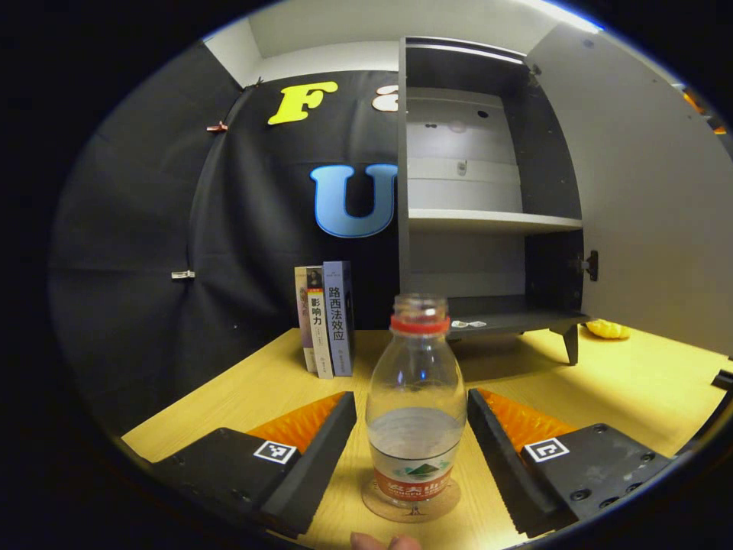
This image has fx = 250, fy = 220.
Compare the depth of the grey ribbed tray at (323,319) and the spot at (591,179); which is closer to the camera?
The camera can't see the grey ribbed tray from here.
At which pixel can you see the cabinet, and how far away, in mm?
(487,191), 587 mm
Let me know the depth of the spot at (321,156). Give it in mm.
Estimated at 798 mm.
